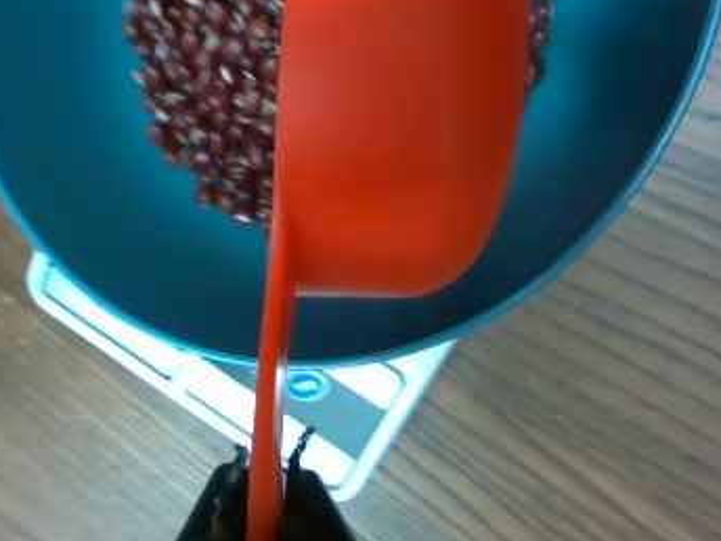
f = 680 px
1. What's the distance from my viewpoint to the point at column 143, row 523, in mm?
About 284 millimeters.
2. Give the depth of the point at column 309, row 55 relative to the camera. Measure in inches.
Approximately 3.4 inches.
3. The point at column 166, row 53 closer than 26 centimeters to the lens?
Yep.
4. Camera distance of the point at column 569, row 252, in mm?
Looks like 131 millimeters.
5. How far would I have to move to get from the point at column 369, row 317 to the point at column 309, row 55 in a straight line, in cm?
Somewhere around 8.1 centimeters.
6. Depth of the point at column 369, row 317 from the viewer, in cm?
It's roughly 15.9 centimeters from the lens.
